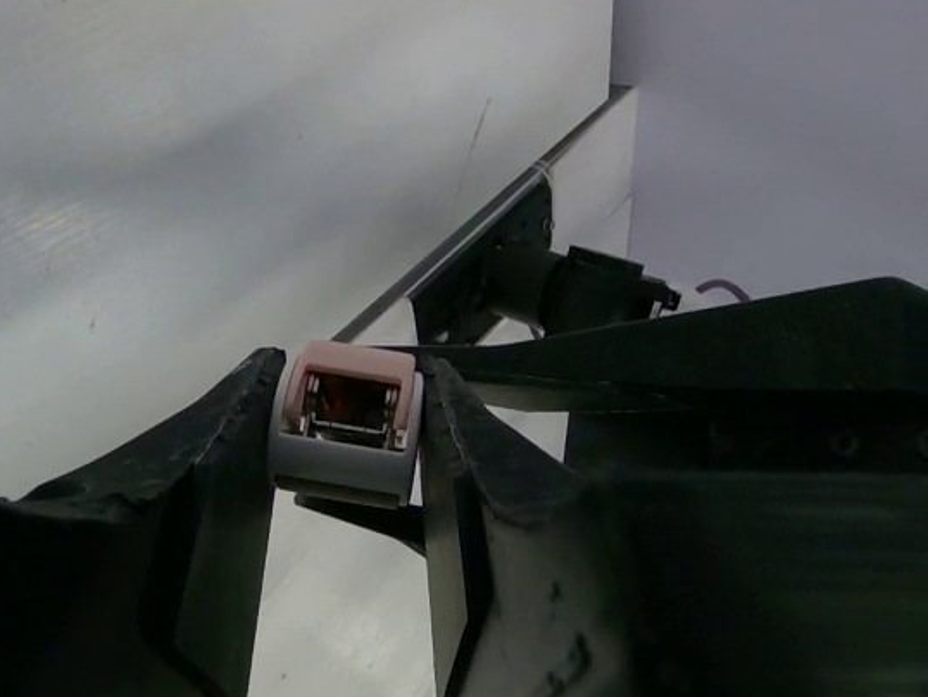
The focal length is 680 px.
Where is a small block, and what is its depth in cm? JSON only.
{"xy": [347, 449], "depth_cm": 12.1}
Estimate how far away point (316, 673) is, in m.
0.56
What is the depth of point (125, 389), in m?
0.33
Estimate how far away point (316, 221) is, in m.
0.40
